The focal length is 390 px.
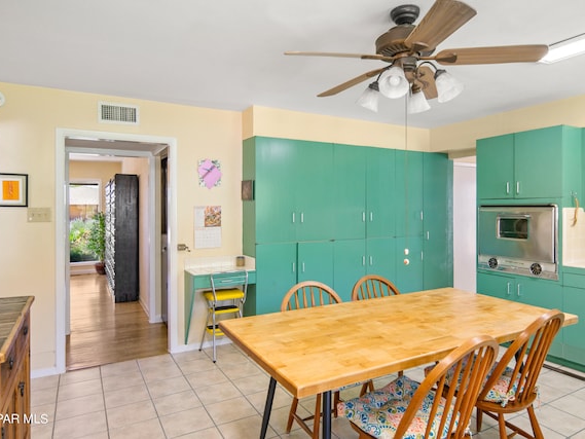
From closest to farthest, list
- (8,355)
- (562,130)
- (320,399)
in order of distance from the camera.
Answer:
1. (8,355)
2. (320,399)
3. (562,130)

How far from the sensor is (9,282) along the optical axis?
10.9 ft

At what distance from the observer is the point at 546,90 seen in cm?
343

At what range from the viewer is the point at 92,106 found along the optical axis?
356cm

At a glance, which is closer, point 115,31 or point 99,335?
point 115,31

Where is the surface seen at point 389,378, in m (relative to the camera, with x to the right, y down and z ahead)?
(0.80, 1.32, 3.23)

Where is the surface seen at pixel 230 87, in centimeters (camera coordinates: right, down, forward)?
(-52, -112, 337)

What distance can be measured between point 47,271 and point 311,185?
2.54m

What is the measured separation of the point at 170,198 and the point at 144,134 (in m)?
0.65

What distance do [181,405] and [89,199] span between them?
24.9 ft

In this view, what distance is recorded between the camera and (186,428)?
2532 millimetres

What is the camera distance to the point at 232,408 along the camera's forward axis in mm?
2765

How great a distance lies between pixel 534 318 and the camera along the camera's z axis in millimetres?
2203

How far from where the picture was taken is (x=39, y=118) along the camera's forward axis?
11.1ft

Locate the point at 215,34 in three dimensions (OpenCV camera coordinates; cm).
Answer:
(-46, -110, 236)

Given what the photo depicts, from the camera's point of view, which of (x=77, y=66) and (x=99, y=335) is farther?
(x=99, y=335)

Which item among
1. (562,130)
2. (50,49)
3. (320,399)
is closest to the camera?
(320,399)

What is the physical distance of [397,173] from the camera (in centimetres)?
468

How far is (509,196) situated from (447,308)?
6.48ft

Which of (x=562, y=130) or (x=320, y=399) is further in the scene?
(x=562, y=130)

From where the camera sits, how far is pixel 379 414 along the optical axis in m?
1.75

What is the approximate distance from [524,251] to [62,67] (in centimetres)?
419

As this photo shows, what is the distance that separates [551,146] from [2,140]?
184 inches
